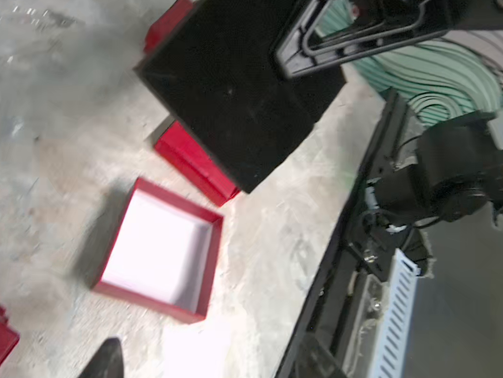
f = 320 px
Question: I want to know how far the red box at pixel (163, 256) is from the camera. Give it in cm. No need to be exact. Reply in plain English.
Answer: Maybe 27 centimetres.

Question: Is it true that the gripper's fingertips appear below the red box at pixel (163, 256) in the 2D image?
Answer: Yes.

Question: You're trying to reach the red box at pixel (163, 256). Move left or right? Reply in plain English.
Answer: Easy: left.

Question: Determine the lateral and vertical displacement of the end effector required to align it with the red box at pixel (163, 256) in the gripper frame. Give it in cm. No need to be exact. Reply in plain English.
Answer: Move the gripper 4 centimetres to the left and 10 centimetres down.

